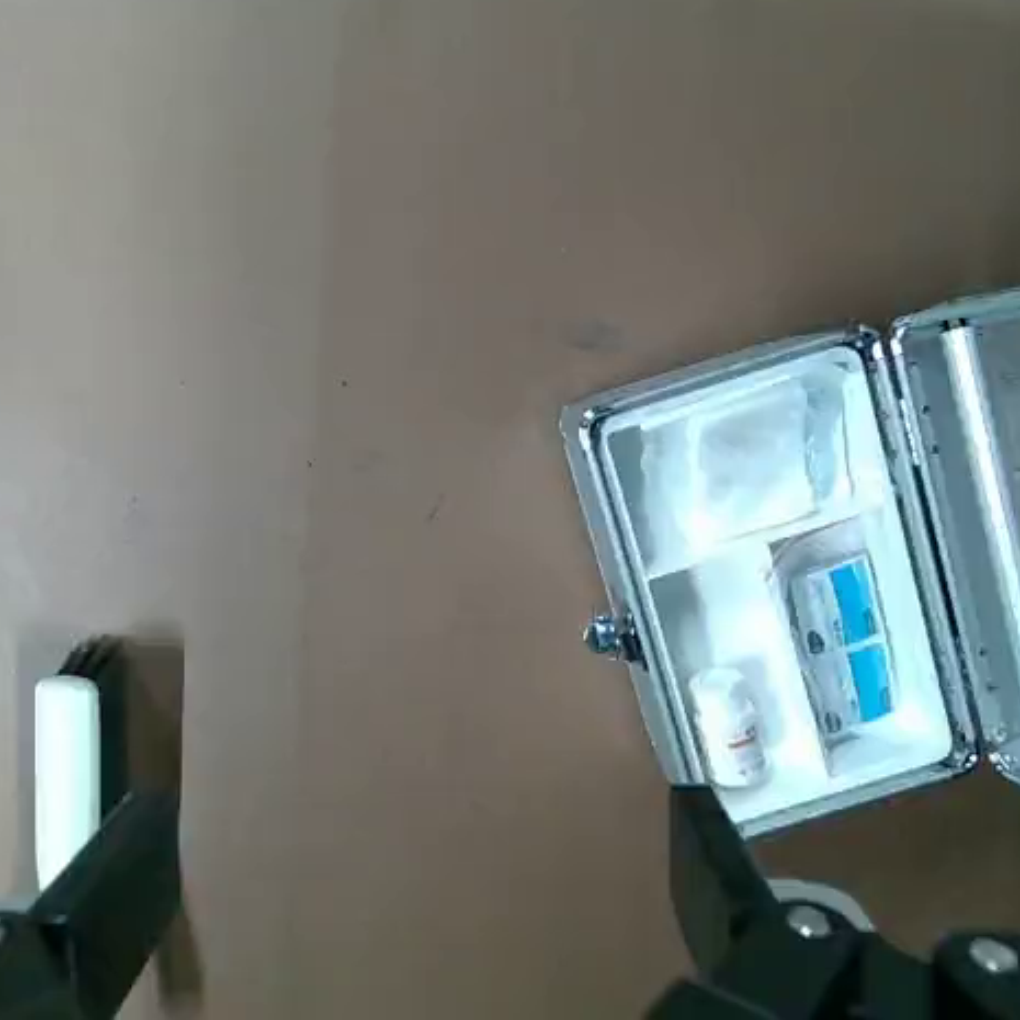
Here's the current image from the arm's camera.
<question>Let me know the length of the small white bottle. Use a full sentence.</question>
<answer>At its longest, the small white bottle measures roughly 6.6 cm.</answer>
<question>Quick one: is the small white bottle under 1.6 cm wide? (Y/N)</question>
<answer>N</answer>
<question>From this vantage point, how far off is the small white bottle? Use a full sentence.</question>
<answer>The small white bottle has a depth from the camera of 46.4 cm.</answer>
